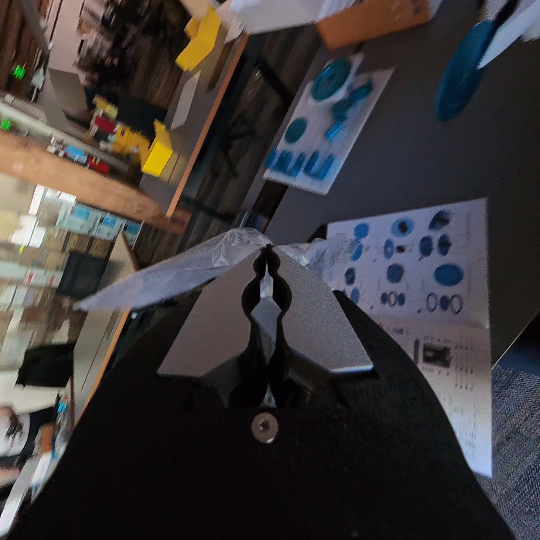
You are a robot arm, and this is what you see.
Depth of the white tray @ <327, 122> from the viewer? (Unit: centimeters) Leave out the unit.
63.2

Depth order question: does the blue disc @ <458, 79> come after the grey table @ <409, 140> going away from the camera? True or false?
false

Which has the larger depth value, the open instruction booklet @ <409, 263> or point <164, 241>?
point <164, 241>

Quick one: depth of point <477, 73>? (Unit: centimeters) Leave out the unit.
24.3

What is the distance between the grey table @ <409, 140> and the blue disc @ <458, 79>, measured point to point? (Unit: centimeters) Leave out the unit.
26.9

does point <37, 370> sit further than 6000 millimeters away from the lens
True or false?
false

